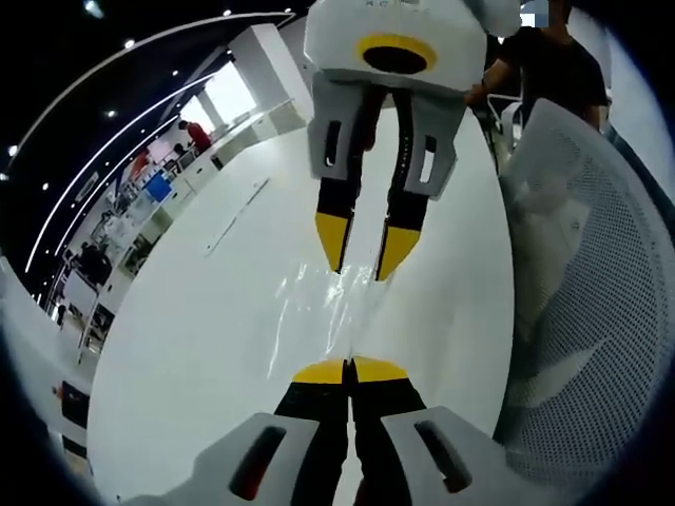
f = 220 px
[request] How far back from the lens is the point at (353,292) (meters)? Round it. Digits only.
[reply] 0.27
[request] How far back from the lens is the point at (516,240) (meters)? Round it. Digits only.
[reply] 0.23
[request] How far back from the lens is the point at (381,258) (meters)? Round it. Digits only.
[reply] 0.15
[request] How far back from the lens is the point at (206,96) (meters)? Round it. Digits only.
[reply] 4.11
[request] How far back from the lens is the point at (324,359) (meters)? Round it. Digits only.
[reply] 0.22
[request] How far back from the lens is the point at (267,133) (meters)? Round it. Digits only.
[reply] 2.93
